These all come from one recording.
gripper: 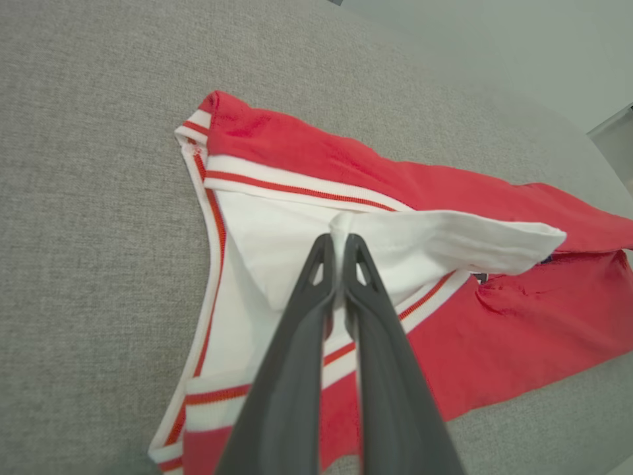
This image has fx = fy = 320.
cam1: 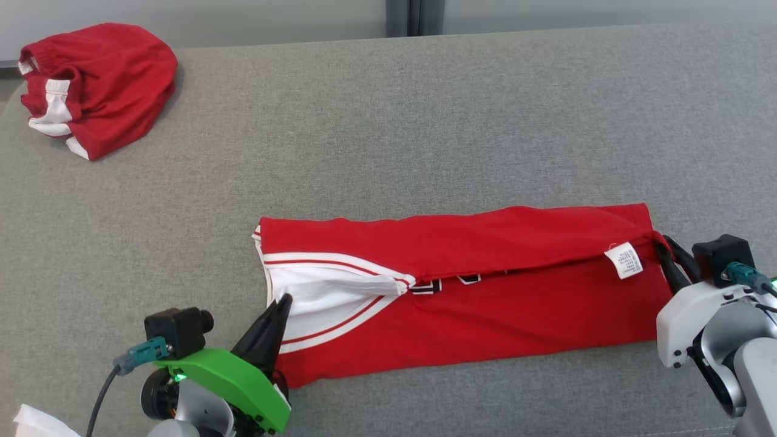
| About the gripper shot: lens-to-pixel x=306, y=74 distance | 23.7 centimetres |
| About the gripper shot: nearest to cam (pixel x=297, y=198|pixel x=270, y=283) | pixel x=270, y=283 |
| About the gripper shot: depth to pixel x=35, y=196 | 13.1 centimetres |
